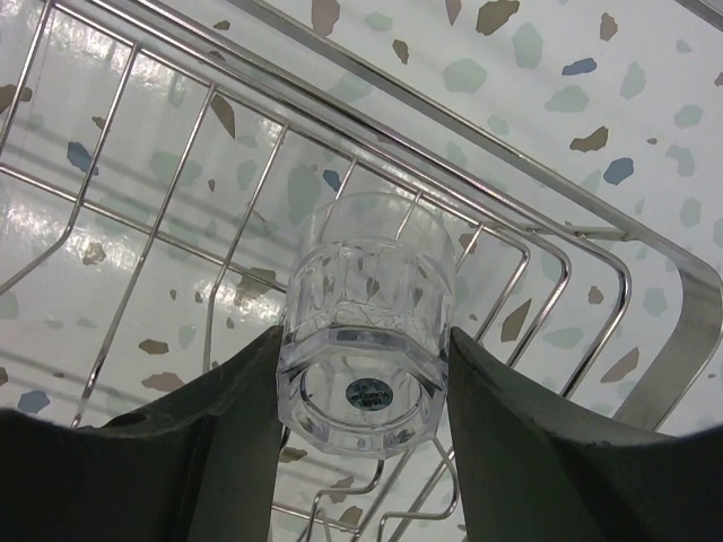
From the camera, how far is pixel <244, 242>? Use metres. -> 0.209
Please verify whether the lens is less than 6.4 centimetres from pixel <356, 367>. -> No.
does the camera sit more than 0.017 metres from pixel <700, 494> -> Yes.
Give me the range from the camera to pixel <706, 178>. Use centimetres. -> 22.4
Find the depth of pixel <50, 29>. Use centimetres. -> 17.6
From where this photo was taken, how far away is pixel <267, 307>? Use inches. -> 8.7
